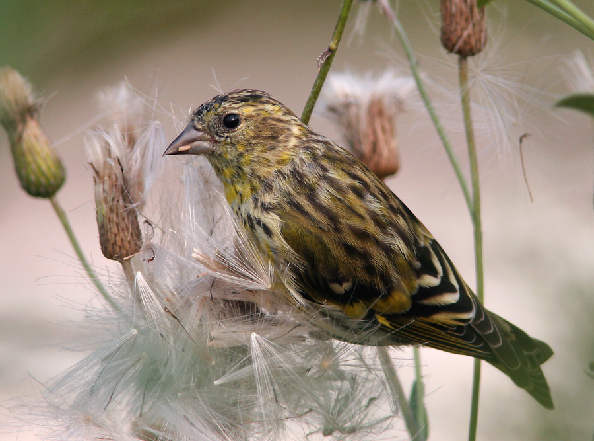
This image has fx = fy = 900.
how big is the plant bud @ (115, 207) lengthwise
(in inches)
1 inch
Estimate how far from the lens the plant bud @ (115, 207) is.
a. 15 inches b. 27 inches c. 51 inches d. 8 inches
d. 8 inches
